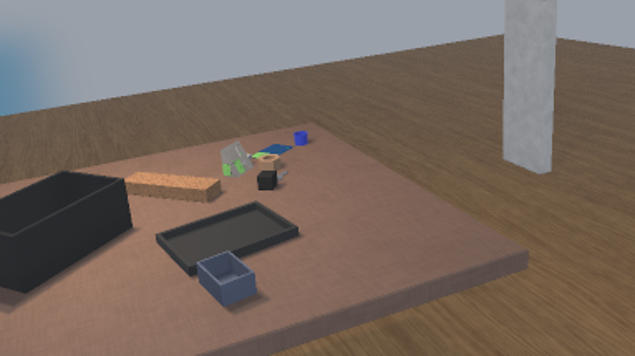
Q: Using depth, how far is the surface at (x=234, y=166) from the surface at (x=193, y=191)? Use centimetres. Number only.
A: 12.6
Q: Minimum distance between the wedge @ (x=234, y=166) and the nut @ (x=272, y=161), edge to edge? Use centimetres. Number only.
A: 1.3
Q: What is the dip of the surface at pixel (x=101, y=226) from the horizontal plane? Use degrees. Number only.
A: 90
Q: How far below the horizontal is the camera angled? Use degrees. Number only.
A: 22
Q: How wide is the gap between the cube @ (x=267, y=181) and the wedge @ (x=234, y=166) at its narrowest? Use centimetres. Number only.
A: 6.7
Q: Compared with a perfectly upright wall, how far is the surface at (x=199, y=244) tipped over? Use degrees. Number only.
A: 90
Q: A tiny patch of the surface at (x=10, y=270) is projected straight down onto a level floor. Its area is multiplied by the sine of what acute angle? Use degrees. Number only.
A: 0
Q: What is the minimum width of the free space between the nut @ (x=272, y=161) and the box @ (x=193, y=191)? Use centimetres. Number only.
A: 11.0
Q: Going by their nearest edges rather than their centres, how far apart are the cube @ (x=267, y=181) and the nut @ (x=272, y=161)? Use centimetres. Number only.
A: 6.3
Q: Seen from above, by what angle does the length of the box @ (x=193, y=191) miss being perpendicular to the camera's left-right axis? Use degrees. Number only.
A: 66
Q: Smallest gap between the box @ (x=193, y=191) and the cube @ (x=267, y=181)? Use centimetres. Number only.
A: 6.5
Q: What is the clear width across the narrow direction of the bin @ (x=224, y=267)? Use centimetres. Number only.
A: 4.1
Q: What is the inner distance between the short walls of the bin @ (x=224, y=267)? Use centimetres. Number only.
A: 6.6
